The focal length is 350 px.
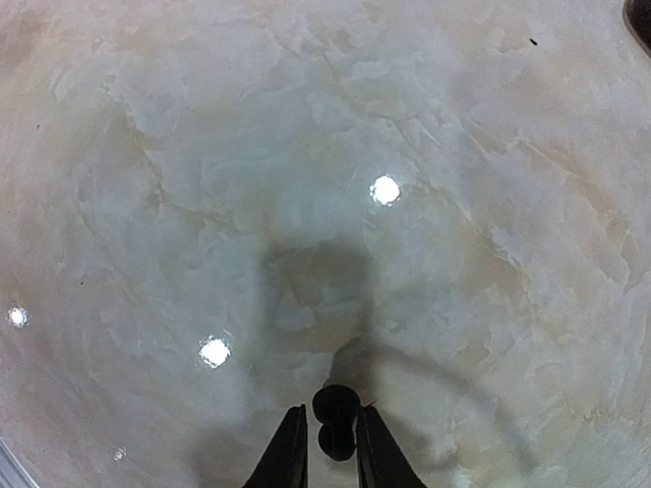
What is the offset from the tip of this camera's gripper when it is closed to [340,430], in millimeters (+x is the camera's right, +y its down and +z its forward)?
(3, 10, 12)

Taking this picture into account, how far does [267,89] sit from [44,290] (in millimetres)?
134

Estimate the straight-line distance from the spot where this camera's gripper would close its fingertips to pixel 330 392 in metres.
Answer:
0.019

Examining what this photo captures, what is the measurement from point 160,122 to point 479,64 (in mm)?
124

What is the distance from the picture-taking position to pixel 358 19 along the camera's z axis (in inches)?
4.46

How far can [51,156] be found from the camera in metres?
0.123

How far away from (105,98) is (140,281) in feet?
0.267

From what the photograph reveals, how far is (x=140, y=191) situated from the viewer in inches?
4.69

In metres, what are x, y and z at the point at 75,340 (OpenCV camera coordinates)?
(-0.111, 0.043, 0.122)

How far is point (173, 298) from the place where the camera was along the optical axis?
0.387 feet

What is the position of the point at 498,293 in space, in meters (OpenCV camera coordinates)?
(0.060, 0.018, 0.110)

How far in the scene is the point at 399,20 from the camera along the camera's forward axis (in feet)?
0.368

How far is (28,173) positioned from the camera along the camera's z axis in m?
0.124

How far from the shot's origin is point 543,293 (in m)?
0.109

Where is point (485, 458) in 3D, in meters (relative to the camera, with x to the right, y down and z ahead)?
(0.063, 0.086, 0.110)

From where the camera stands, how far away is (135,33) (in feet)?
0.393

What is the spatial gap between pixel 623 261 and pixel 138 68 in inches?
8.54

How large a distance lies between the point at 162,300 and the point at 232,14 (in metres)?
0.116

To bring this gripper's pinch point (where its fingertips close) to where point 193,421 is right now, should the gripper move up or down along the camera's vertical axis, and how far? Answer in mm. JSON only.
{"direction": "down", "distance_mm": 18}

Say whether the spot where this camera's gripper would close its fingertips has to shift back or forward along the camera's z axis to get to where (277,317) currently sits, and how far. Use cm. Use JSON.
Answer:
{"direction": "forward", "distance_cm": 2.2}

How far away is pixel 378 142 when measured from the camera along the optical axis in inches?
4.45

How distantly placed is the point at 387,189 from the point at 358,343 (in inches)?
2.05
